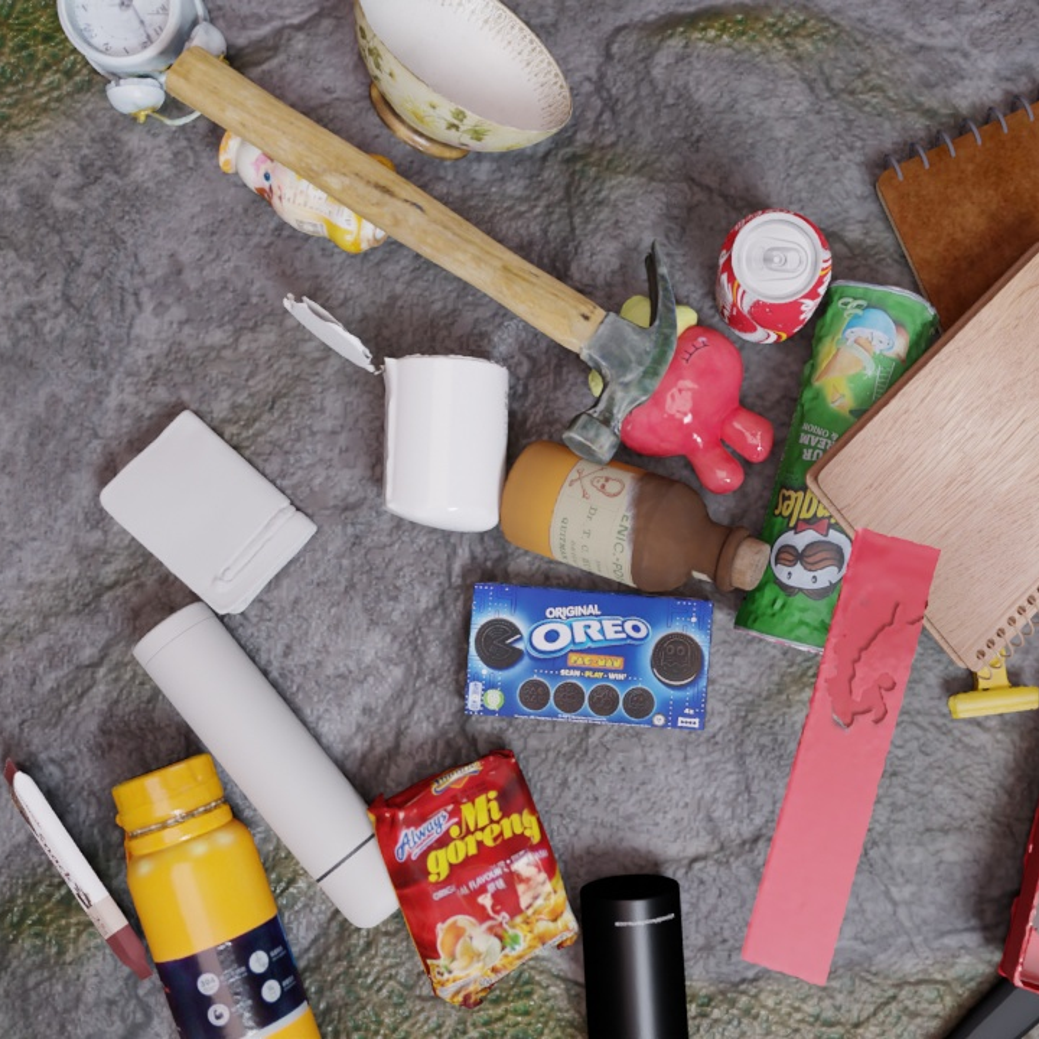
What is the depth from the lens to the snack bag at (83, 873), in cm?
81.9
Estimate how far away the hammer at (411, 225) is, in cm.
77.1
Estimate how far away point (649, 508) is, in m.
0.750
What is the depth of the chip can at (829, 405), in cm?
79.8
